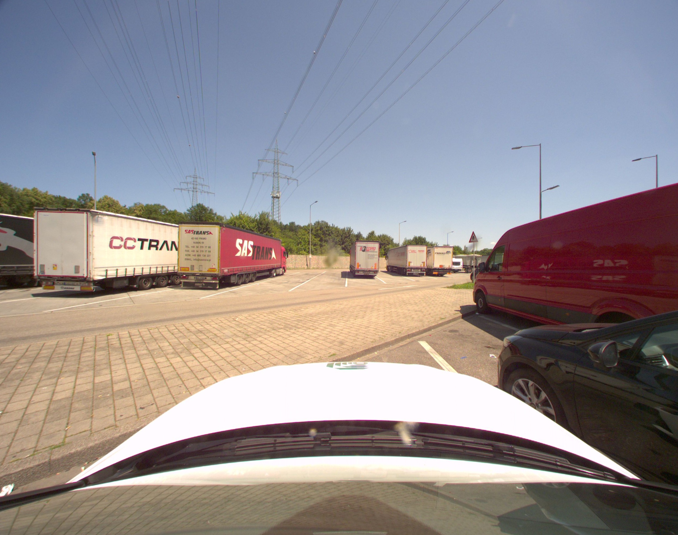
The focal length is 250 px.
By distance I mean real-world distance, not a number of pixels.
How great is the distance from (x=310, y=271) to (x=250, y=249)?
22007 mm

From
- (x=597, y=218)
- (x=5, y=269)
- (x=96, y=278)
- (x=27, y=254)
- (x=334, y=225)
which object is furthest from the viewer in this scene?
(x=334, y=225)

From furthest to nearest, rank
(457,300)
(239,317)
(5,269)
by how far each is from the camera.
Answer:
1. (5,269)
2. (457,300)
3. (239,317)

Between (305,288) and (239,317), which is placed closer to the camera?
(239,317)

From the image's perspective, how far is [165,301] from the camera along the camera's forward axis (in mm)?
11349

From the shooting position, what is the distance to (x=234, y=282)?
1742cm

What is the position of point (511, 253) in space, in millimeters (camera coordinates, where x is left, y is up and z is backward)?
(-4277, 331, -6477)

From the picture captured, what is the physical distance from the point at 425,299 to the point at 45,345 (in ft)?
34.1

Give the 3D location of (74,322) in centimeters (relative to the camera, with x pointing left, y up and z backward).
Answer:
(737, -153, -694)

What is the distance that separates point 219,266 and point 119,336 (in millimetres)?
10674

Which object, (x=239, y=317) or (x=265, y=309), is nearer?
(x=239, y=317)

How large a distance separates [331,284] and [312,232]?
36020 mm

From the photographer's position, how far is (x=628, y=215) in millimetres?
3608

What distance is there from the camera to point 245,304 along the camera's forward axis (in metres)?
10.0

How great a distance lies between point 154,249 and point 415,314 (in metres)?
15.7

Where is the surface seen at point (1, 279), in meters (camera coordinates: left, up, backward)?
(18.41, -0.71, -13.64)

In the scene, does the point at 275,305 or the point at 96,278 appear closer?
the point at 275,305

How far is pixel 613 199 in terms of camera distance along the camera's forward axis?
3.87 metres

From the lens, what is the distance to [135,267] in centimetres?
1385

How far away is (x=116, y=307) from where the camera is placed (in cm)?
964

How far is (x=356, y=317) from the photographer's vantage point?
686cm

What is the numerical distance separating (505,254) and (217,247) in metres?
14.1

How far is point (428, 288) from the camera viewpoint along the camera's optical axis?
53.2 ft
